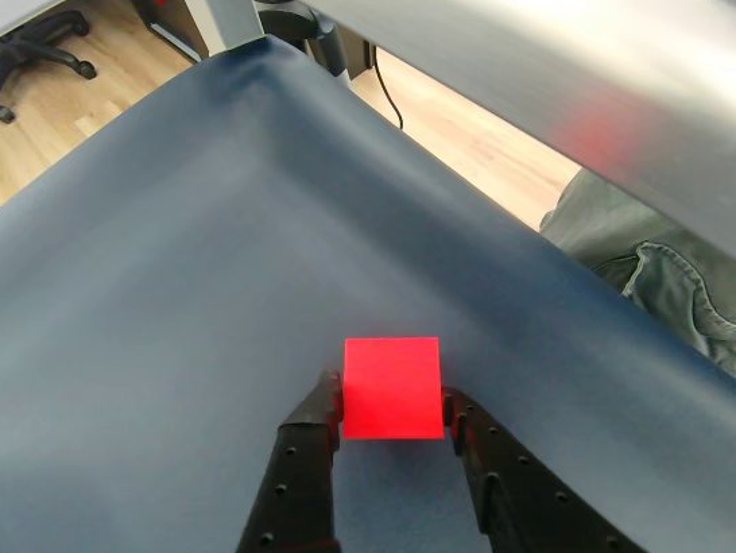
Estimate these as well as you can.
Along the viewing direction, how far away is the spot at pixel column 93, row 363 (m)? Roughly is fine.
0.17 m.
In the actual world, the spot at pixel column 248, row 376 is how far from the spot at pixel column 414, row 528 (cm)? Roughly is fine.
10 cm.
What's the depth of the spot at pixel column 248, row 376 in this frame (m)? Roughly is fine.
0.16 m.
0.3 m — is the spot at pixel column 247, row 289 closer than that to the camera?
Yep.
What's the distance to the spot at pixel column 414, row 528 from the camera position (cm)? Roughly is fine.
13 cm.
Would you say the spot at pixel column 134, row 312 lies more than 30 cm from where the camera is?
Nope.
